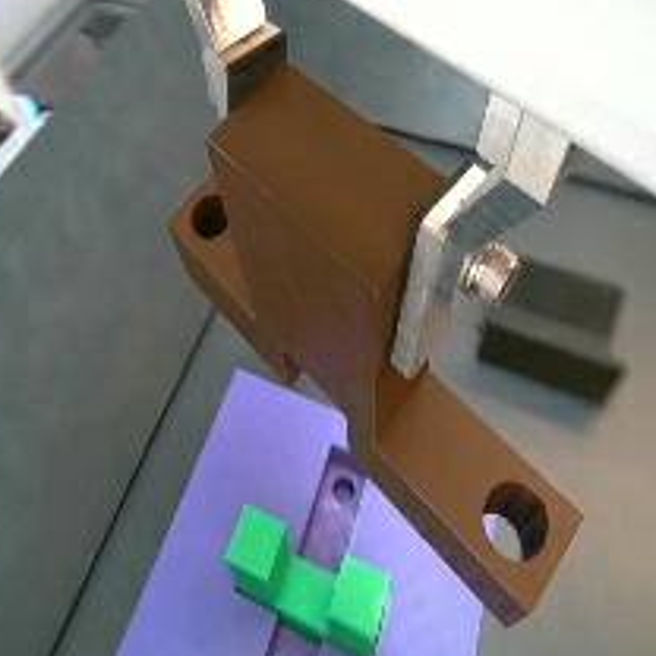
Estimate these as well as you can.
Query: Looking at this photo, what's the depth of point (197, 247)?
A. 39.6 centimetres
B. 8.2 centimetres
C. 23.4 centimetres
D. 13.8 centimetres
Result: C
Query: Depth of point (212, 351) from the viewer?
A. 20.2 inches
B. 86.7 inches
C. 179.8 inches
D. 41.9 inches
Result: A
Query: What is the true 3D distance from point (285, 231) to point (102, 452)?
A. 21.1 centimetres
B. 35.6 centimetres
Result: B
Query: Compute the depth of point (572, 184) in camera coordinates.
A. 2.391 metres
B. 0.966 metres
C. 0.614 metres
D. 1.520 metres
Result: C
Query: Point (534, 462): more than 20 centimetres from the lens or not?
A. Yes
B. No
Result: A
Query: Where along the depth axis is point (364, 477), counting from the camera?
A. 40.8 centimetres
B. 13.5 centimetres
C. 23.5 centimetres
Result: A
